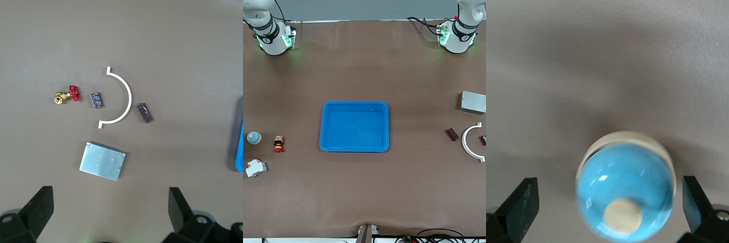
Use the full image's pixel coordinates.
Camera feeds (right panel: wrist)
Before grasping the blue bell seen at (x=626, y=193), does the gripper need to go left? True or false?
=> False.
